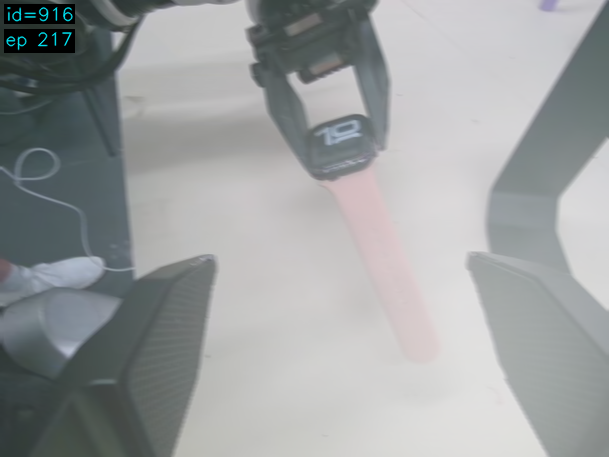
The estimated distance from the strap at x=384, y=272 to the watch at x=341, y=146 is 0.064 m.
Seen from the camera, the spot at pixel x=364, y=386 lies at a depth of 0.202 m.
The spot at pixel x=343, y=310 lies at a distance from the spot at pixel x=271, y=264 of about 0.057 m.
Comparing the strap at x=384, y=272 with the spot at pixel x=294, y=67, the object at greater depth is the spot at pixel x=294, y=67.
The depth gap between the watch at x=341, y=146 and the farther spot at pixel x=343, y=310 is 0.048 m.
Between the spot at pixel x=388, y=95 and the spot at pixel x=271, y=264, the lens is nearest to the spot at pixel x=388, y=95.
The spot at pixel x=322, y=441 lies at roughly 0.187 m from the camera.
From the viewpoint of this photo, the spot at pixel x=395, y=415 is 0.193 m away.
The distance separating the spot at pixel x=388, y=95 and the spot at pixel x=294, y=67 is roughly 0.063 m.
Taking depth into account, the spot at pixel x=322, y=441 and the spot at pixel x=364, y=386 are 0.036 m apart.
